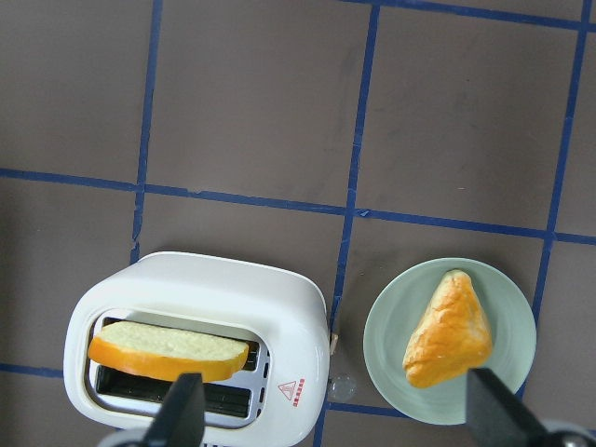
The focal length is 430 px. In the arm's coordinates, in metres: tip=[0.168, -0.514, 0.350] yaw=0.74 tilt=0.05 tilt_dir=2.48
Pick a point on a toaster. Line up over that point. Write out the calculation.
Toaster: pixel (196, 289)
Spot straight below the gripper: (314, 260)
Error right in the picture ≈ -0.105 m
Error up in the picture ≈ -0.004 m
Picture right, in the arm's axes = (cos(yaw), sin(yaw)) = (cos(0.74), sin(0.74)) = (0.738, 0.674)
Picture up, in the arm's axes = (-sin(yaw), cos(yaw)) = (-0.674, 0.738)
Move = error right · picture right + error up · picture up = -0.105 · (0.738, 0.674) + (-0.004) · (-0.674, 0.738) = (-0.075, -0.074) m
Goal = tip + move = (0.168, -0.514) + (-0.075, -0.074) = (0.093, -0.588) m
Distance to move = √((-0.075)² + (-0.074)²) = 0.105 m
Already lined up (within 0.02 m)? 0.105 ≥ 0.02, so no
